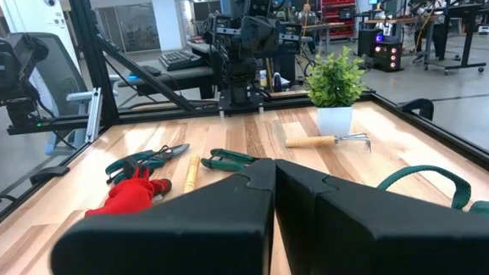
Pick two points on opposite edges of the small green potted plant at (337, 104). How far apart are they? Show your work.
Actual size ≈ 16.3 cm
Edge pixels: (332, 53), (341, 135)
Apparent size = √((341 − 332)² + (135 − 53)²) = 82 px
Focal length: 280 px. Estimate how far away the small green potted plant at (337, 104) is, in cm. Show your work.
Distance = focal length × actual size / apparent size = 280 × 16.3 / 82 = 55.7 cm
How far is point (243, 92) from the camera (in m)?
0.746
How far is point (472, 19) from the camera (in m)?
3.853
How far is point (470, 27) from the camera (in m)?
3.897
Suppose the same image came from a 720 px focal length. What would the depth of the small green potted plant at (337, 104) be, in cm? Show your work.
Distance = focal length × actual size / apparent size = 720 × 16.3 / 82 = 143.1 cm
